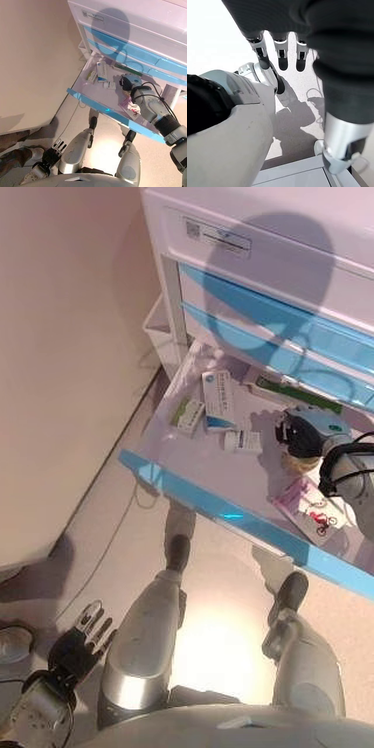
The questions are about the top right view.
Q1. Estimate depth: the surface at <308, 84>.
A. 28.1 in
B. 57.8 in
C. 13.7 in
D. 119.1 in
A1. A. 28.1 in

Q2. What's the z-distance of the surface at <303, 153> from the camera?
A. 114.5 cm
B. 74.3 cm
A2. B. 74.3 cm

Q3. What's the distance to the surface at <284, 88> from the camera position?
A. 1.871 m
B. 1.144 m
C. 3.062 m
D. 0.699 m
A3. D. 0.699 m

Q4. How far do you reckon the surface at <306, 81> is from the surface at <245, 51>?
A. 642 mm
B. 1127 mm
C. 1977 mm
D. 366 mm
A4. D. 366 mm

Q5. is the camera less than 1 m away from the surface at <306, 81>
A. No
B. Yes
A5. B. Yes

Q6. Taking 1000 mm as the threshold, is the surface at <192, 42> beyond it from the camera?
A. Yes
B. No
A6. B. No

